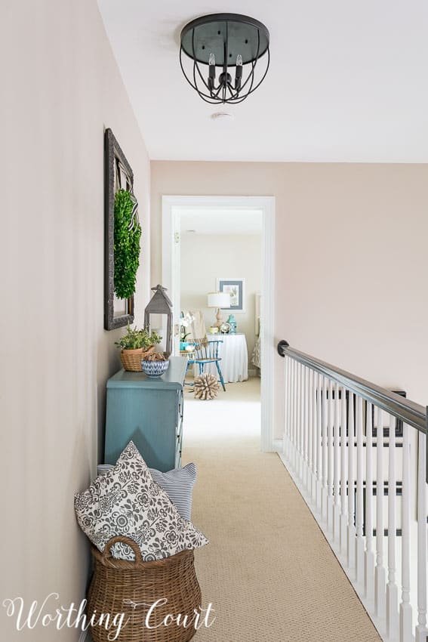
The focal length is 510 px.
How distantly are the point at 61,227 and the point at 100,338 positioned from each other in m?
0.74

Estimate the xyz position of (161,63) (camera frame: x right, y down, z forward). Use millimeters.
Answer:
(-265, -1311, 2602)

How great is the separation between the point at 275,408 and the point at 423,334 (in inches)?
55.6

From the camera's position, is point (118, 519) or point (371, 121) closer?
point (118, 519)

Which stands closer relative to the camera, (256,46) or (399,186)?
(256,46)

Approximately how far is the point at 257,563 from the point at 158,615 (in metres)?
0.89

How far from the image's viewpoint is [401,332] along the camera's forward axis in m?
4.32

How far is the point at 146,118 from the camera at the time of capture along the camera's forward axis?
3.34 m

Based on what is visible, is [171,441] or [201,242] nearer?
[171,441]

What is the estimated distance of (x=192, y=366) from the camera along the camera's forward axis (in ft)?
27.4

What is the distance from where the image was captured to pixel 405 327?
4.33m

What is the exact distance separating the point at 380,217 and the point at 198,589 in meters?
3.40

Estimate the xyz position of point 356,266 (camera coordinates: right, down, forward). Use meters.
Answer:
(1.20, -0.46, 4.30)

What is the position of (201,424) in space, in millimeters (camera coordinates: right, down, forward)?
(-123, 1053, 5191)

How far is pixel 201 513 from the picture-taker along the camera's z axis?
2.99m

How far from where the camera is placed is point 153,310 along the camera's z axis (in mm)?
2770

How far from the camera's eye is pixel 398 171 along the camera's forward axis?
430 cm

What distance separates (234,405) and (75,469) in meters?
4.62

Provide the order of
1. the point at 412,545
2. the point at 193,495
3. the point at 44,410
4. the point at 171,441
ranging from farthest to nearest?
the point at 412,545
the point at 193,495
the point at 171,441
the point at 44,410

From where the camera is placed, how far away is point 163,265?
436 centimetres

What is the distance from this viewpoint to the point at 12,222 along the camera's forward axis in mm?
1084

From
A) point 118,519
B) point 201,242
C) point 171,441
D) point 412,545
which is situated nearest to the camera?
point 118,519

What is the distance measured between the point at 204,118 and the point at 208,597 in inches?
108
